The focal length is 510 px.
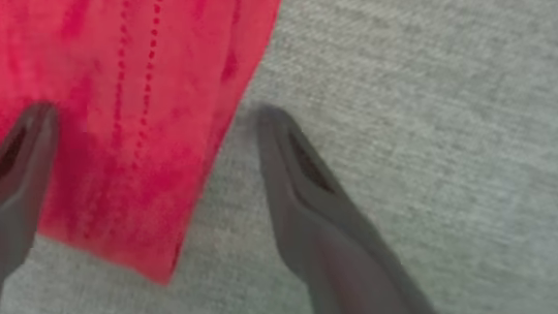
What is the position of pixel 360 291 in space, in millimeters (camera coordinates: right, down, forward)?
(10, 17, 76)

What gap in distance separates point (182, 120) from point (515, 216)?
0.204 feet

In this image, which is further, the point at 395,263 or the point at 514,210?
the point at 514,210

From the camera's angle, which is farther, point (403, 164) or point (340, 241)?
point (403, 164)

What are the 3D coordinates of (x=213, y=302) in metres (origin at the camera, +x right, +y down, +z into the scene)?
(-0.014, 0.030, 0.113)

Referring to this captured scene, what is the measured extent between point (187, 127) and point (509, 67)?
0.182 ft

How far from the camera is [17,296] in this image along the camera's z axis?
0.109 meters

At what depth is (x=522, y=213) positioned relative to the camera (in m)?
0.108

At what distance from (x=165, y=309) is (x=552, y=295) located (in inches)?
2.90

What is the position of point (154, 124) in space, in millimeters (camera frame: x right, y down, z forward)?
(-23, -6, 94)

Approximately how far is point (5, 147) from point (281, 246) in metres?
0.050

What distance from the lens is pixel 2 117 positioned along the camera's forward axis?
0.091 meters

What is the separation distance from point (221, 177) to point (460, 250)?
0.046 metres

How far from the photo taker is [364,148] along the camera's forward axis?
0.332 ft

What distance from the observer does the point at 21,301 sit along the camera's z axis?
11.0 cm

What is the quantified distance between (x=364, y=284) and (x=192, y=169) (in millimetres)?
38

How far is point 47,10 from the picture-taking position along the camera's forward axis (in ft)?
0.276

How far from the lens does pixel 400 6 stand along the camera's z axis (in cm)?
9.1

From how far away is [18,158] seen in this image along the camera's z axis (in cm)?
8.0

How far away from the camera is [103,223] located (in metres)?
0.103
